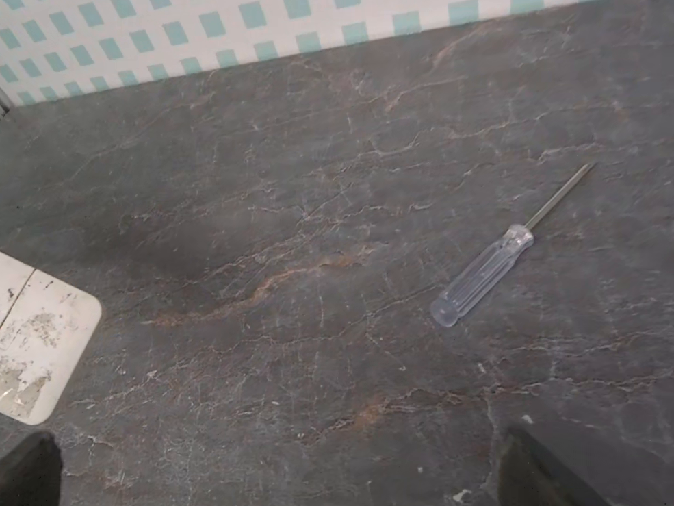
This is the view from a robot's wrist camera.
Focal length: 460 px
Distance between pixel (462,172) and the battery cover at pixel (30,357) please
29.0 cm.

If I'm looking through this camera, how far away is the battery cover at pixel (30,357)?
19.0 cm.

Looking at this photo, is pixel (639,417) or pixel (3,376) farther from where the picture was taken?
Pixel (639,417).

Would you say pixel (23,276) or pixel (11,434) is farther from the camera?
Pixel (11,434).

